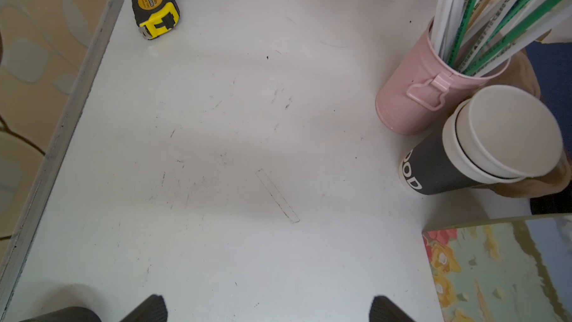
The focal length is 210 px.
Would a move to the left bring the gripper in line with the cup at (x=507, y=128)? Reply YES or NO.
NO

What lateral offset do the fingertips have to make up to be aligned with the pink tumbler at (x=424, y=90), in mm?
right: 191 millimeters

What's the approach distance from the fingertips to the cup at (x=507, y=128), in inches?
5.8 inches

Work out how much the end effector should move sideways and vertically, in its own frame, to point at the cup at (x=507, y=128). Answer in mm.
right: 236 millimeters; up: 43 millimeters

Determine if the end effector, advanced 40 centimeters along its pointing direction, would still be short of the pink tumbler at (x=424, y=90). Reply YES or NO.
NO

